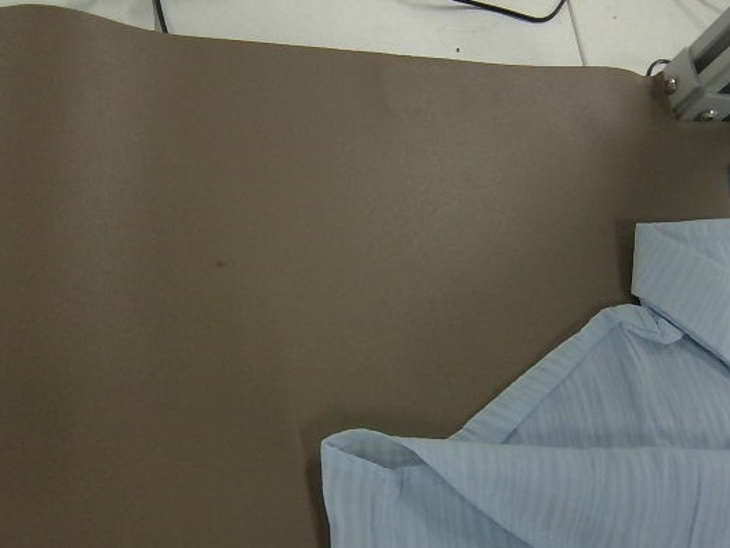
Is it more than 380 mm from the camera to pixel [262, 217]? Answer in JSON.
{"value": false}
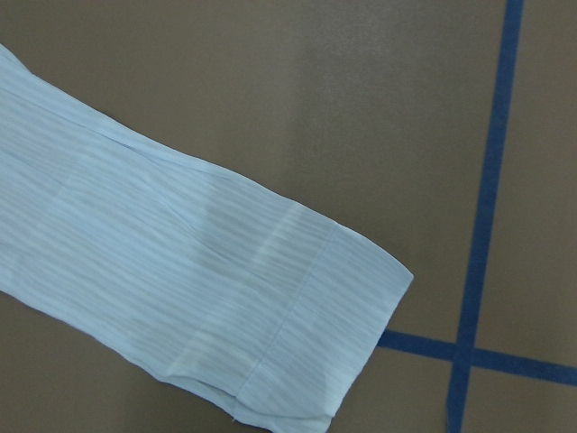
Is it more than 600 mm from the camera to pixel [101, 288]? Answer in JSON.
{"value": false}
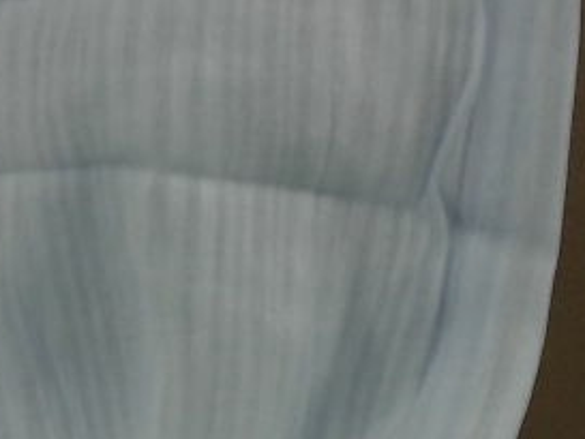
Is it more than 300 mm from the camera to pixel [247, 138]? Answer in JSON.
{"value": false}
